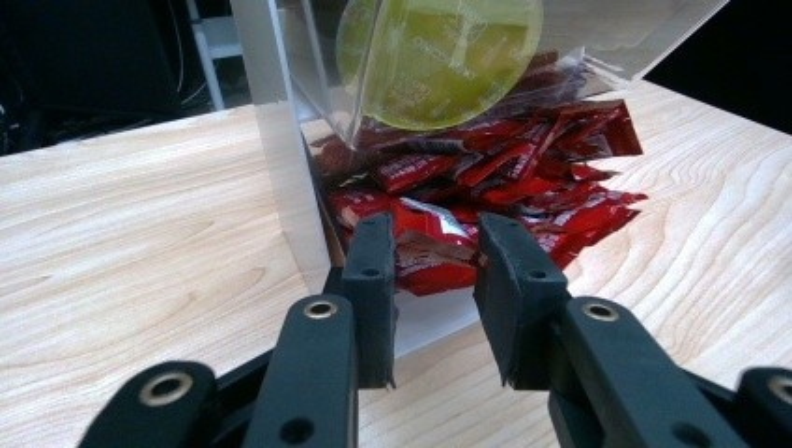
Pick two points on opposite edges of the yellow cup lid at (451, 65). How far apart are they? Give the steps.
Real size ≈ 5.4 cm
Opposite edges: (339, 65), (527, 65)
Size in the image = 527 - 339 = 188 px
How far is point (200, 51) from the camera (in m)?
1.496
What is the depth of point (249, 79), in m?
0.209
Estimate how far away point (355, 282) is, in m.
0.076
